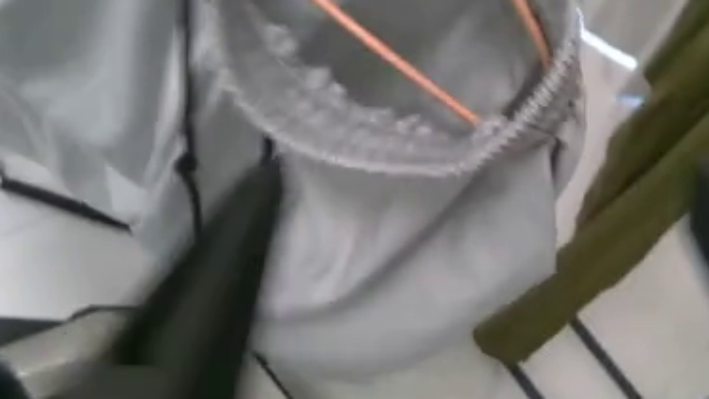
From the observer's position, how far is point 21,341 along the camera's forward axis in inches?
29.37

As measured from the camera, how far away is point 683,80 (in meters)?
0.461

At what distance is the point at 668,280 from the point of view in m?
1.111

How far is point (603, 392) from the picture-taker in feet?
3.309

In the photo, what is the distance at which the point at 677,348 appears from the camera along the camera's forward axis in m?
1.055

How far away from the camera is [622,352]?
104.3 centimetres

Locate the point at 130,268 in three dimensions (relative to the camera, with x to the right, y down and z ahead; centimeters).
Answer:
(-35.4, 11.1, 104.0)

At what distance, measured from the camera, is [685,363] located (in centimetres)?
104.4

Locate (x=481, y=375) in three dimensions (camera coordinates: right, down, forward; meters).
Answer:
(0.215, 0.295, 1.009)

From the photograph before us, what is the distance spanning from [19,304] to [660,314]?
3.543 ft

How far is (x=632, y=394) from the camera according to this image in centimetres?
101.1

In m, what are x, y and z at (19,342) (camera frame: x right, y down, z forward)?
(-0.371, 0.161, 0.742)

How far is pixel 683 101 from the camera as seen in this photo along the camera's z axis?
463 mm
